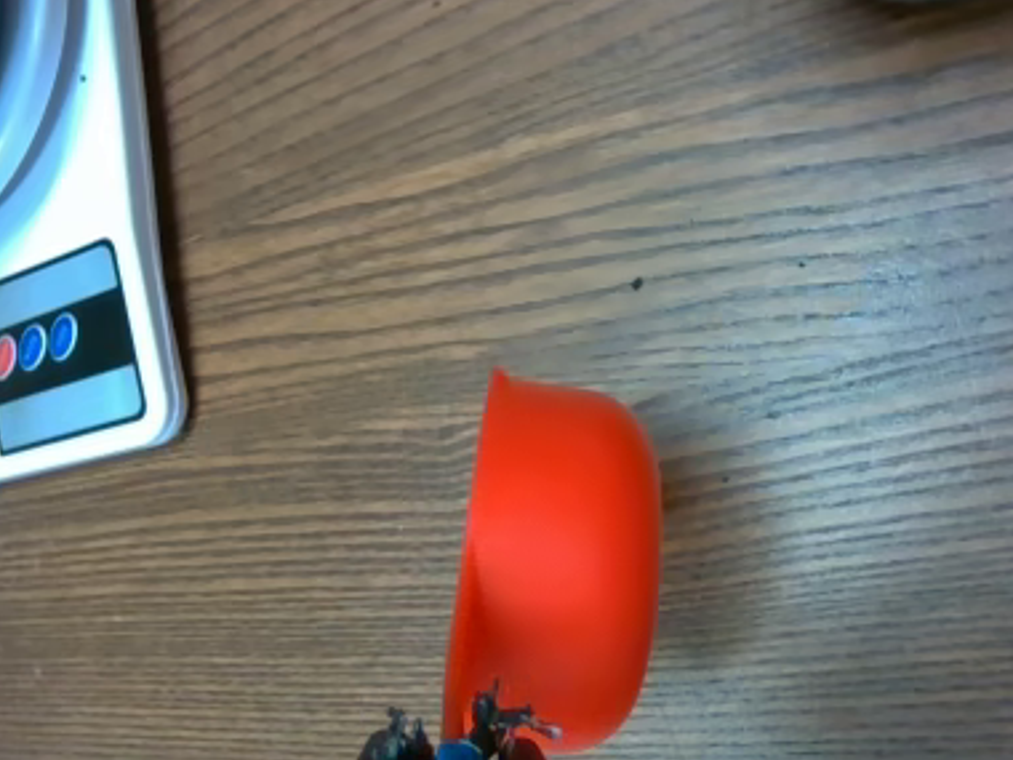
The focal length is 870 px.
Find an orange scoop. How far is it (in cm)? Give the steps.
Position in the image: (555, 609)
Edge pixels: (541, 715), (586, 390)
Size in the image = sqrt((586 - 541)**2 + (715 - 390)**2) = 328 px
True size ~ 5.2 cm
Distance = focal length * true size / size in the image = 870 * 5.2 / 328 = 13.8 cm
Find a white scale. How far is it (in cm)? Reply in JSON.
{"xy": [3, 356], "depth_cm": 28.1}
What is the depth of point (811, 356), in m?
0.20
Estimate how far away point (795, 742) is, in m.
0.20
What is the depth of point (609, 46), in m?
0.22
